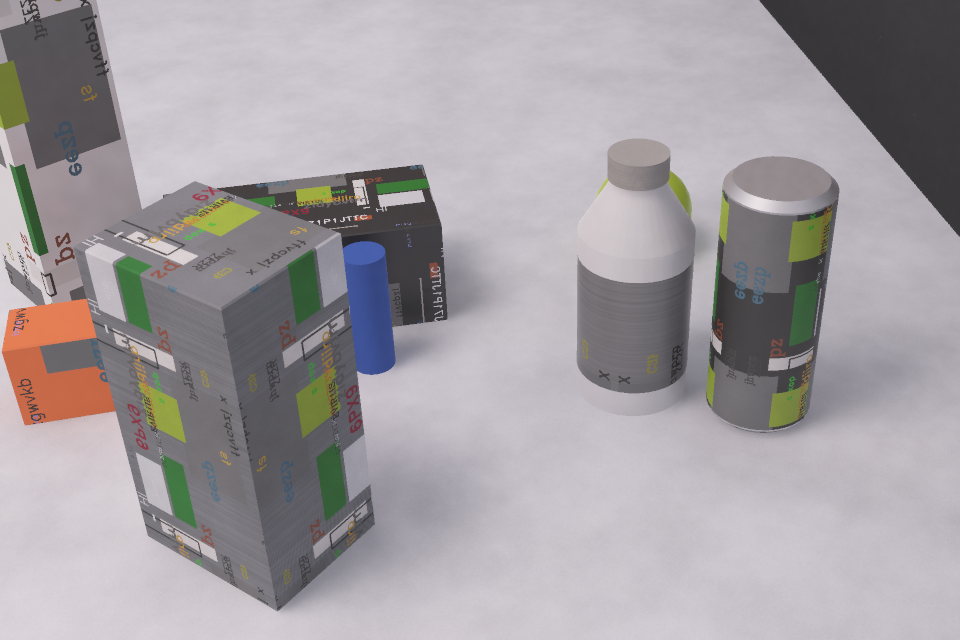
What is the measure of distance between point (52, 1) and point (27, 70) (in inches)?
1.54

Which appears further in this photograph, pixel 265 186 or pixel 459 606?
pixel 265 186

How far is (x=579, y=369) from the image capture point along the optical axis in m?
0.659

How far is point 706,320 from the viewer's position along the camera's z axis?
2.359 feet

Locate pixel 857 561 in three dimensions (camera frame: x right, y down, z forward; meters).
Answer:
(0.169, 0.108, 0.557)

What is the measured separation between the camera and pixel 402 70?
104.2cm

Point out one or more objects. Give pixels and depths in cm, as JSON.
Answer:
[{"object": "bottle", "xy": [634, 285], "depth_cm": 60.4}, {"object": "cylinder", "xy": [369, 307], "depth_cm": 66.3}]

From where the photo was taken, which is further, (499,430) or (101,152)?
(101,152)

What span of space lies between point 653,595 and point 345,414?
157mm

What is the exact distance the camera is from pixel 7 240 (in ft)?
2.458

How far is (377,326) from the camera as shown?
2.202 feet

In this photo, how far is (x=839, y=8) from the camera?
112.9 centimetres

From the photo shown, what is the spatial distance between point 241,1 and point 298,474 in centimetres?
78.4

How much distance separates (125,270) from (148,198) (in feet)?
1.327

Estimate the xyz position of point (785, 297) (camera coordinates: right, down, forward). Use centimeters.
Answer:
(14.3, -1.1, 58.2)

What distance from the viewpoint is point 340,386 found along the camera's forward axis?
0.531m

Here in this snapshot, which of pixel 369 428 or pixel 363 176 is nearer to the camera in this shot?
pixel 369 428

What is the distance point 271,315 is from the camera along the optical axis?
479 mm
